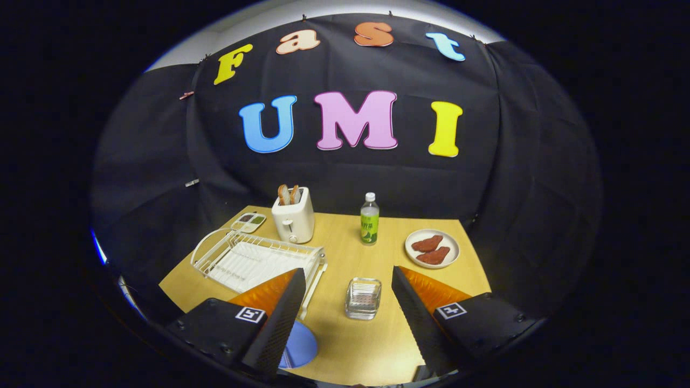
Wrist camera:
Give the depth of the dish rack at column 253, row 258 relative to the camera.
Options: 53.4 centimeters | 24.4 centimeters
53.4 centimeters
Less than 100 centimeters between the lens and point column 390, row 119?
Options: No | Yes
Yes
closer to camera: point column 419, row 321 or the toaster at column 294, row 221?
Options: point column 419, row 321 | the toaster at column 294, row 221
point column 419, row 321
